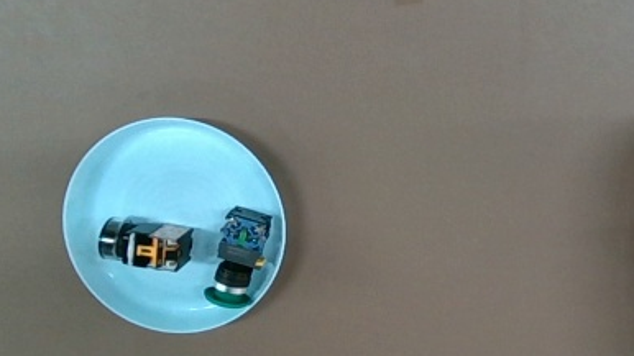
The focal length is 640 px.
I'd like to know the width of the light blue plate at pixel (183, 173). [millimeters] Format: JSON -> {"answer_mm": 186}
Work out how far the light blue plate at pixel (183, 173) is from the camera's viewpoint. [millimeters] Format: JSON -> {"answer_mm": 535}
